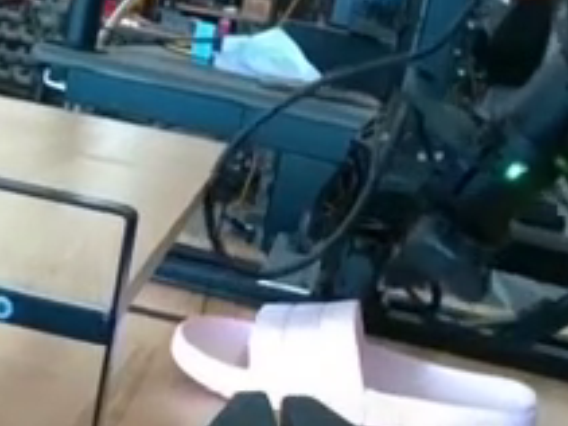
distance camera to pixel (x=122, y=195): 17.9 in.
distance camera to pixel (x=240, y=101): 41.7 in.
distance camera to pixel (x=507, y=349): 30.3 in.
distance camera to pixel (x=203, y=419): 21.2 in.
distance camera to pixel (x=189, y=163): 22.0 in.
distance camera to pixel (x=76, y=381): 21.3 in.
